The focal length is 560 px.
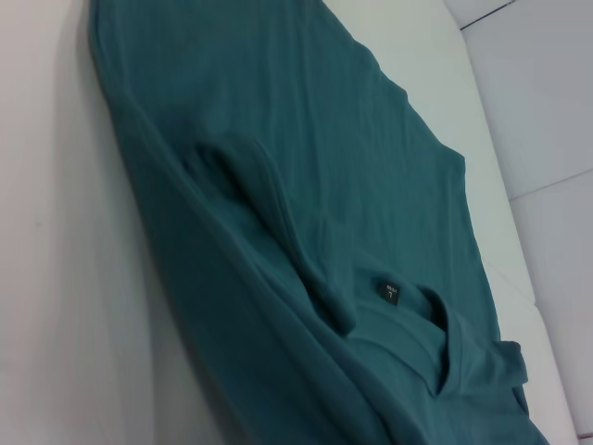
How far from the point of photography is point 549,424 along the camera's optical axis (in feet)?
2.22

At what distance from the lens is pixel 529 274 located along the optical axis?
90.1 centimetres

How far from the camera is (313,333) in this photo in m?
0.24

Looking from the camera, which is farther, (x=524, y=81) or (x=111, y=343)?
(x=524, y=81)

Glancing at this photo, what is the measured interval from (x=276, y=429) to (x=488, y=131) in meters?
0.89

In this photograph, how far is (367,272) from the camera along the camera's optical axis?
0.37 meters

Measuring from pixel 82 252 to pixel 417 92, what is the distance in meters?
0.56

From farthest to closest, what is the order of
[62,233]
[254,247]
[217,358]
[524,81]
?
[524,81] → [254,247] → [217,358] → [62,233]

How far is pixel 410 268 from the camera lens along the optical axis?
45.6 centimetres

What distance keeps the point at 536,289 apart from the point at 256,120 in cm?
70.9

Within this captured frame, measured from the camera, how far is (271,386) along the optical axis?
0.781ft

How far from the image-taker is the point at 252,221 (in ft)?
0.94

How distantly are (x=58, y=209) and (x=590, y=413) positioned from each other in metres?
0.82

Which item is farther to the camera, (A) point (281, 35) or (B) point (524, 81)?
(B) point (524, 81)

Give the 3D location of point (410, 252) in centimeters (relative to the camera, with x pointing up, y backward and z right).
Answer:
(-2.2, -46.7, 9.9)

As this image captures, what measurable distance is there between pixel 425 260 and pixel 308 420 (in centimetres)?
28.3

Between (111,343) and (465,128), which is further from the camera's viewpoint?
(465,128)

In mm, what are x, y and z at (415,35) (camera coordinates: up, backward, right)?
(259, -772, 170)

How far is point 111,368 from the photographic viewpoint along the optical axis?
0.642 feet

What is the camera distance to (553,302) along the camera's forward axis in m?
0.87

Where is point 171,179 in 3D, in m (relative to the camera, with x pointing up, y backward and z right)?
(0.020, -0.237, -0.050)

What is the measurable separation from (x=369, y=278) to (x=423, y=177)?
23.9 cm

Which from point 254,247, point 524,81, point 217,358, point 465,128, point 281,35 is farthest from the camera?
point 524,81
